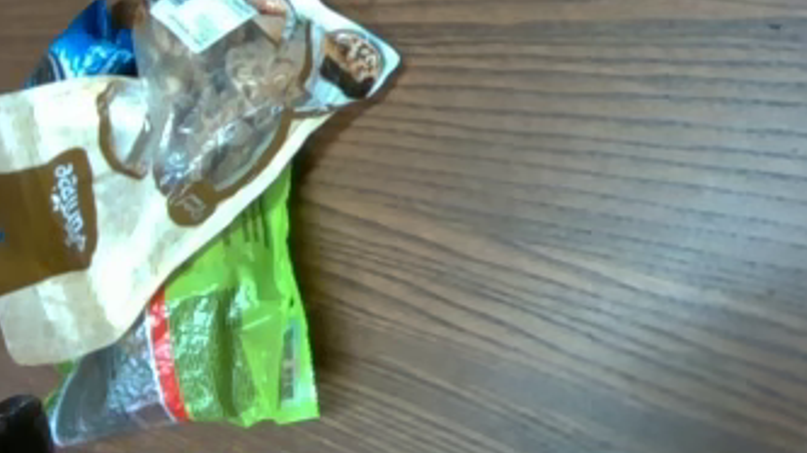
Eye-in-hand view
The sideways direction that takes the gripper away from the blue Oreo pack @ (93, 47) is right.
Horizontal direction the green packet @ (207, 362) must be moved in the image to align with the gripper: right.
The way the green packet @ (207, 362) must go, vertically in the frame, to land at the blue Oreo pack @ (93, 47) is up.
